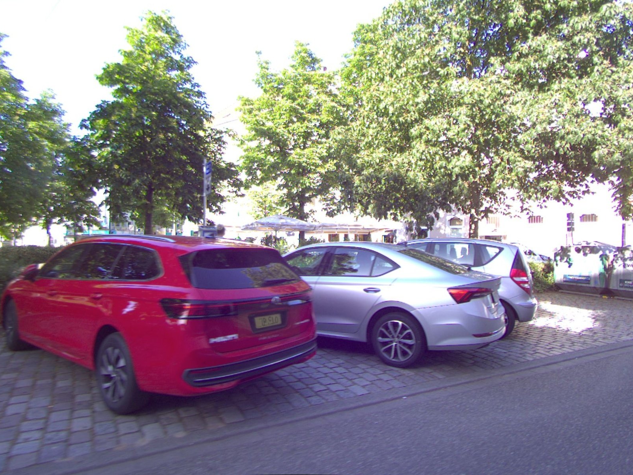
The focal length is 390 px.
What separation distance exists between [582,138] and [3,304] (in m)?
10.7

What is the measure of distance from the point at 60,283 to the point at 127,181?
29.1ft

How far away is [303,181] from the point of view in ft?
59.4

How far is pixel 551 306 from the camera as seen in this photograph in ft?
30.0

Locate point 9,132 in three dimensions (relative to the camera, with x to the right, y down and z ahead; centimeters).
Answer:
(-1697, -555, 2077)

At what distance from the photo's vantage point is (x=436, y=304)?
446 centimetres

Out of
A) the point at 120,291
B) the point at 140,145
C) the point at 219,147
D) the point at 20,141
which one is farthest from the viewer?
the point at 20,141

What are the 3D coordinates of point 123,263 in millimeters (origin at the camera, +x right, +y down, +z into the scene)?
(-1803, 231, 3547)

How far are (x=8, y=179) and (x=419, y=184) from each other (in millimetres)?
22192

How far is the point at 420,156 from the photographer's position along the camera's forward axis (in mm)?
11124

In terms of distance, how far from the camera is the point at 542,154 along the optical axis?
9.30 metres

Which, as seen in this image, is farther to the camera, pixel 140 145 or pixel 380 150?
pixel 140 145

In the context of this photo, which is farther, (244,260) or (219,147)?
(219,147)

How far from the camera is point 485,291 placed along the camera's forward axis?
4.69 metres

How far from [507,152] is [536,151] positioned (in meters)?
0.67

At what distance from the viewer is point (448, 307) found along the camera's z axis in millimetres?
4417

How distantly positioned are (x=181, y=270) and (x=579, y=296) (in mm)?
11883

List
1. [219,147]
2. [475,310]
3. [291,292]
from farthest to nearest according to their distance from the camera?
[219,147]
[475,310]
[291,292]

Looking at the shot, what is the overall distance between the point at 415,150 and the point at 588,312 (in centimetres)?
507

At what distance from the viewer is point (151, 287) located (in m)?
2.98

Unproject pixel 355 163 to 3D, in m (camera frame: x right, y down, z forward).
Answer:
(1.04, -1.94, 10.65)

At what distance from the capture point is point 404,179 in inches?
409
